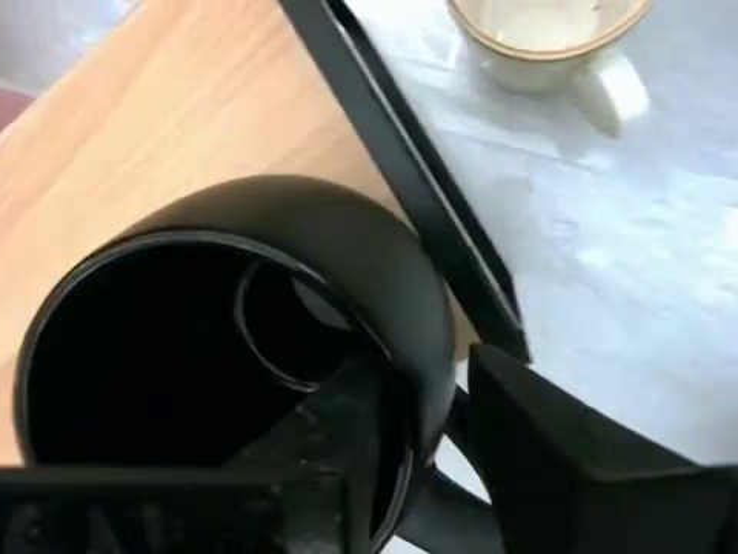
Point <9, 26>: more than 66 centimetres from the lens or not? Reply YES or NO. NO
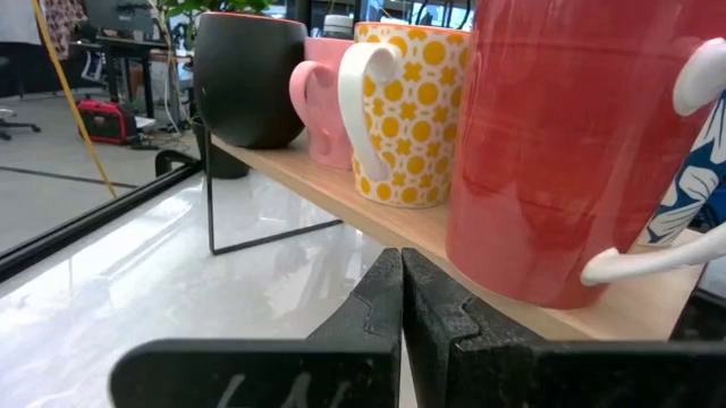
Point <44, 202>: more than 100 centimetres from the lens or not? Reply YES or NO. YES
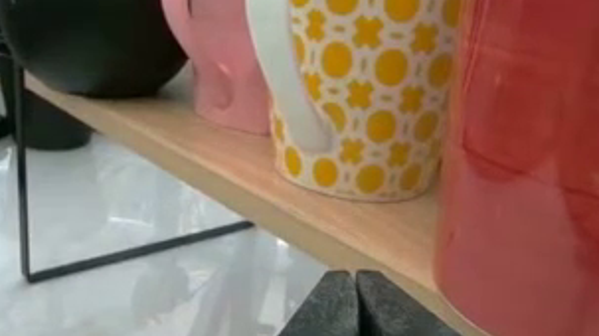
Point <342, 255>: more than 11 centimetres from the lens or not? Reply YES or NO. YES
